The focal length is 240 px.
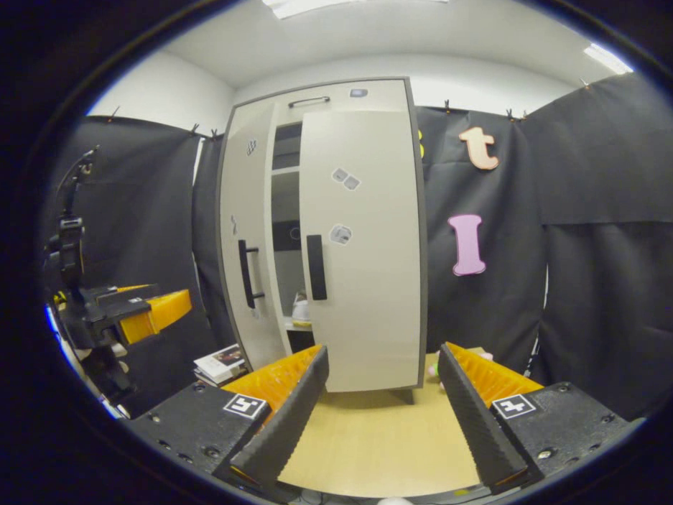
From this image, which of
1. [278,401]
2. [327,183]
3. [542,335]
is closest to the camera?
[278,401]

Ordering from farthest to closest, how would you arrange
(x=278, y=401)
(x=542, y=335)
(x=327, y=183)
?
(x=542, y=335) > (x=327, y=183) > (x=278, y=401)

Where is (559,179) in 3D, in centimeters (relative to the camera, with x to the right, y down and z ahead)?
(98.7, -41.0, 61.9)

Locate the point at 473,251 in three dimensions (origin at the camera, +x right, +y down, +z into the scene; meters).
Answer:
(0.624, -0.008, 0.917)

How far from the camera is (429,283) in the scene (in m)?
0.980

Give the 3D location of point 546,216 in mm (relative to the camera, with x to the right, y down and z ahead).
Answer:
(1009, -219, 761)

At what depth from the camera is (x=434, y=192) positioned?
0.962 metres

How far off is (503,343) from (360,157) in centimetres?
122.4

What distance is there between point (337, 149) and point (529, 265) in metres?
1.075

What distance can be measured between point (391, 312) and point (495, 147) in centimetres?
111.1

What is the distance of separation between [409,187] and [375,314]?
1.058 ft

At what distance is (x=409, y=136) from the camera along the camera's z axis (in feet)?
1.466

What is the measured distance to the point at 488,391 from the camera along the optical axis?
69 mm

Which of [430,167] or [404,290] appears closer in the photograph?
[404,290]

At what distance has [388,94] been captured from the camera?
0.464m

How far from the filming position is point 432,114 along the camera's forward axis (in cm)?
95.4

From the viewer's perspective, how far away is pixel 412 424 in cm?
43.6

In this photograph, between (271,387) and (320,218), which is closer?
(271,387)

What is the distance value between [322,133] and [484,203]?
2.787ft

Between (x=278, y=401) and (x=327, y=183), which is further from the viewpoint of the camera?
(x=327, y=183)

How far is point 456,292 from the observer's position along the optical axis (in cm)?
95.0

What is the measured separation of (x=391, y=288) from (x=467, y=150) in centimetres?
95.5

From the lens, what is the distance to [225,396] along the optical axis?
0.071 m
